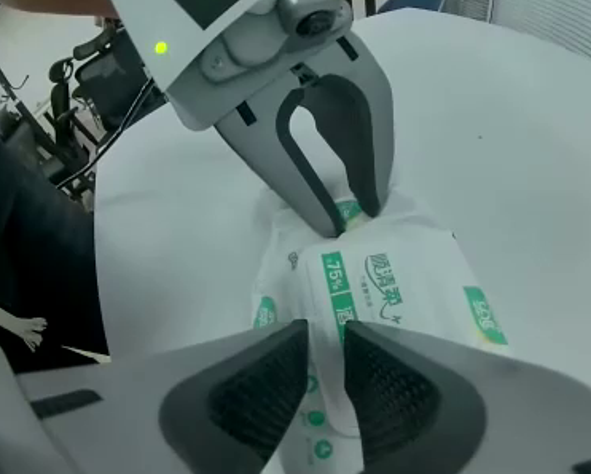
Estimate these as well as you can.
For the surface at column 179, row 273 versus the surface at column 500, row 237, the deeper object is the surface at column 179, row 273.
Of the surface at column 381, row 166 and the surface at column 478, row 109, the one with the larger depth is the surface at column 478, row 109.
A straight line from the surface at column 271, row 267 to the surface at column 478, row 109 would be 295mm long.
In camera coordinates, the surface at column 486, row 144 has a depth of 186mm.
